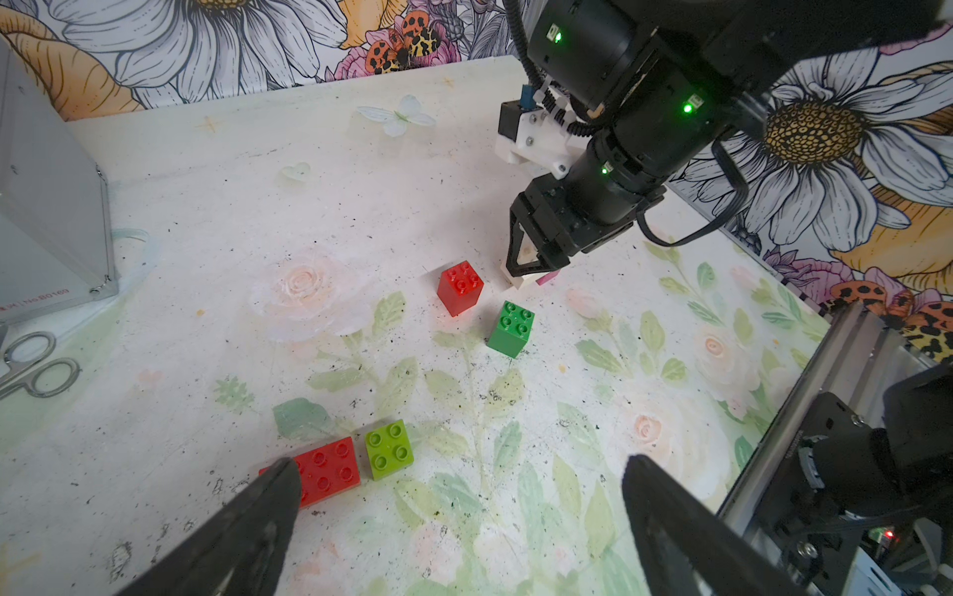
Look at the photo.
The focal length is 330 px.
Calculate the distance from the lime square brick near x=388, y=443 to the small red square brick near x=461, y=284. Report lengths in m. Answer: 0.144 m
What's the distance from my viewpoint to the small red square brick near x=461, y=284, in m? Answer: 0.323 m
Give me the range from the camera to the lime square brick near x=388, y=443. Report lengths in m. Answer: 0.253 m
